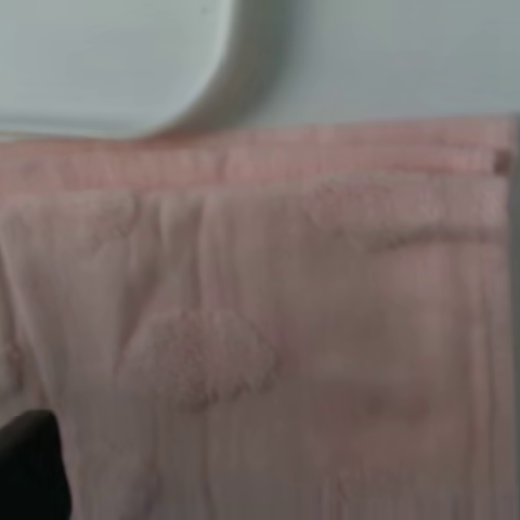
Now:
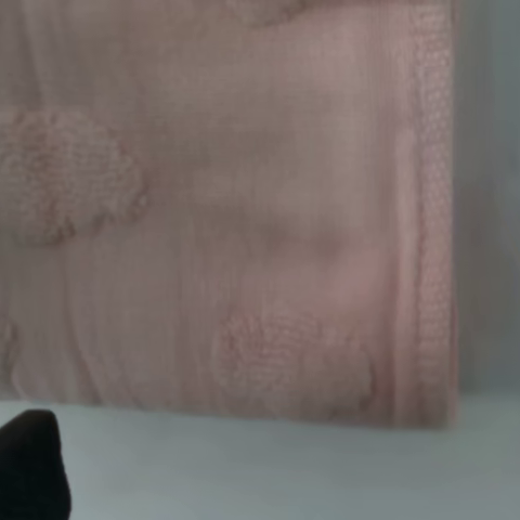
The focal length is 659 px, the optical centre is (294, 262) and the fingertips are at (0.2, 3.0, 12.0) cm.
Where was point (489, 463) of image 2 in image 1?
out of view
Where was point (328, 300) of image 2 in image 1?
[419, 454]
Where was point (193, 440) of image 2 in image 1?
out of view
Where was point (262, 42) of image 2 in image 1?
[372, 265]
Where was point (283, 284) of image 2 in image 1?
[383, 440]
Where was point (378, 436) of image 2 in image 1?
out of view
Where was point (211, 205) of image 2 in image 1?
[328, 379]
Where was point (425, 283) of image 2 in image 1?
[496, 440]
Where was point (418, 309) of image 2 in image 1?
[491, 461]
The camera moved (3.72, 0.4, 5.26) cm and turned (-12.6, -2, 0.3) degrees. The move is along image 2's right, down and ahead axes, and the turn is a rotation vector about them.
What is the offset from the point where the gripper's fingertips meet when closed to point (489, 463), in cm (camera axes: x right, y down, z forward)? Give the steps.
In image 1: out of view, so can't triangulate
Estimated depth ≈ 16.3 cm
Right of the camera = (x - centre x) · depth / focal length = (489 - 294) · 16.3 / 659 = 4.8 cm
Down from the camera = (y - centre y) · depth / focal length = (463 - 262) · 16.3 / 659 = 5.0 cm
Offset = (right, down, depth) - fingertips = (4.8, 5.0, 16.3) - (0.2, 3.0, 12.0) = (4.6, 2.0, 4.3) cm
Is that point where the fingertips would close? no
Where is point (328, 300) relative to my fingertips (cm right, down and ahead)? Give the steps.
In image 1: (419, 454)
Lens distortion: small
Without the rotation = (419, 454) rotated by (12.6, 2, -0.3) degrees = (438, 304)
Shift in x = 438 - 328 = 110 px
Pixels from centre = 438 - 294 = 144 px
Depth = (focal length · move right - pixels from centre · move ahead) / shift = (659 · 3.72 - 144 · 5.26) / 110 = (2451.48 - 757.44) / 110 = 1694.04 / 110 = 15.4 cm
Right of the camera = (x - centre x) · depth / focal length = (328 - 294) · 15.4 / 659 = 0.8 cm
Down from the camera = (y - centre y) · depth / focal length = (300 - 262) · 15.4 / 659 = 0.9 cm
Offset = (right, down, depth) - fingertips = (0.8, 0.9, 15.4) - (0.2, 3.0, 12.0) = (0.6, -2.1, 3.4) cm
Is that point where the fingertips would close? no
